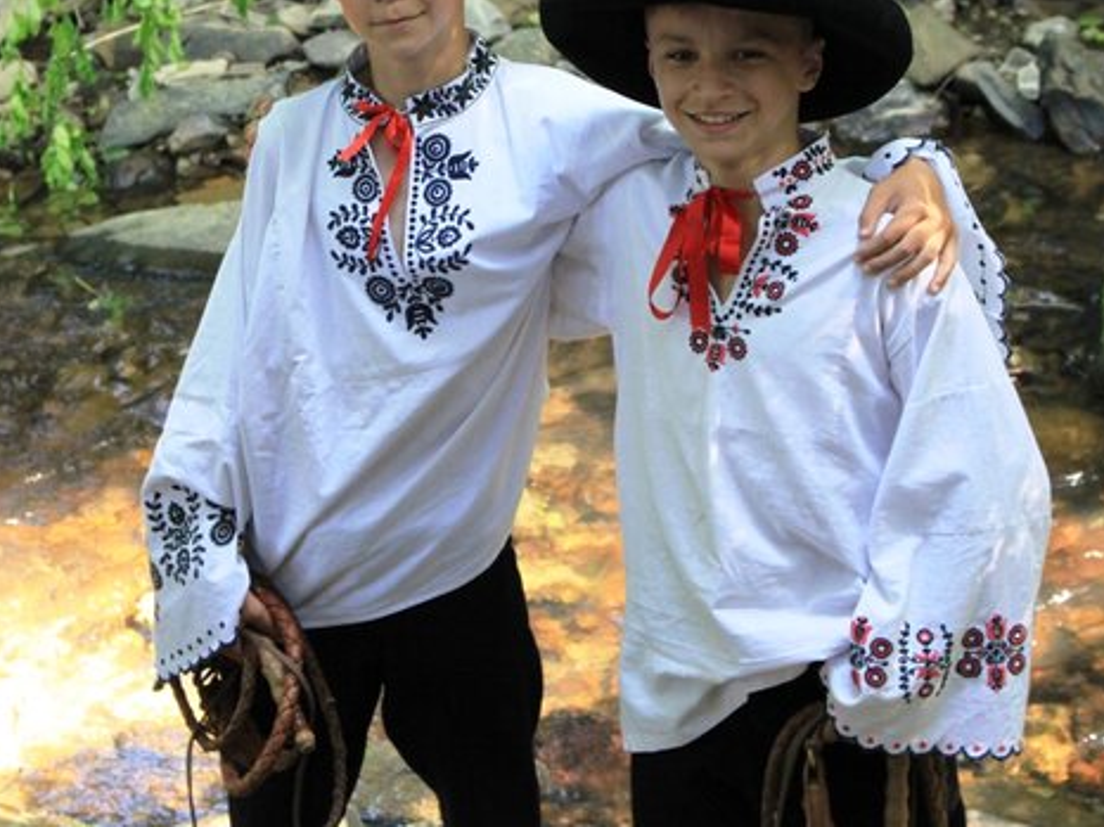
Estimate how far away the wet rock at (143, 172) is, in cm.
714.5
